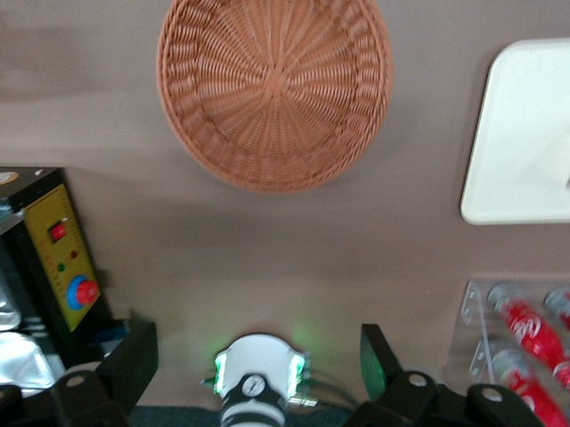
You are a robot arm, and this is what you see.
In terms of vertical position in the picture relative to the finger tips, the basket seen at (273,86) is further up.
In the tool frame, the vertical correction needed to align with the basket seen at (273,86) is 17.9 centimetres up.
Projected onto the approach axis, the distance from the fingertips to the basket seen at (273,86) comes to 34.4 centimetres.
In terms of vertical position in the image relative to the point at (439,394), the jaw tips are further up.
